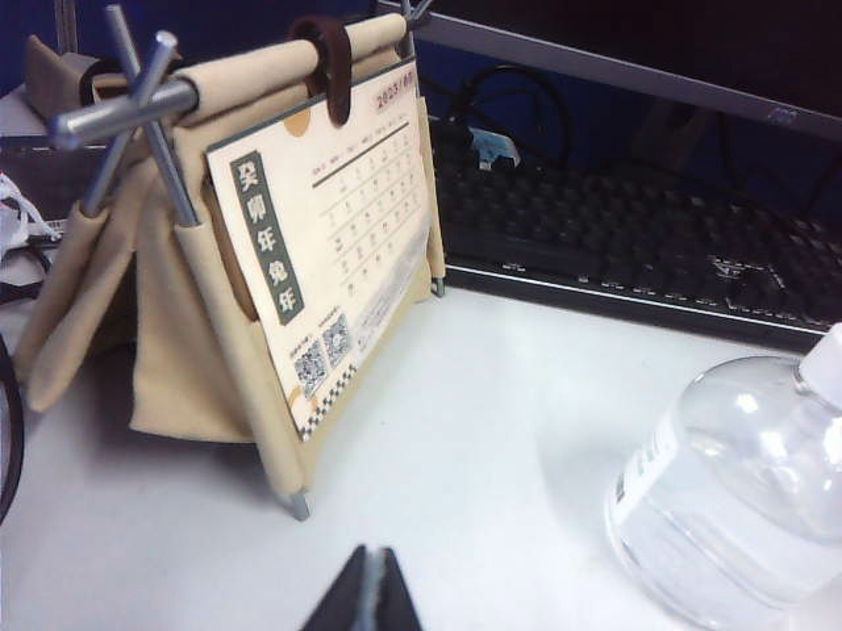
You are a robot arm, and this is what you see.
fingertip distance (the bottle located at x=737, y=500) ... 17.2 centimetres
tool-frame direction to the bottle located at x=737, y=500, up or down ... down
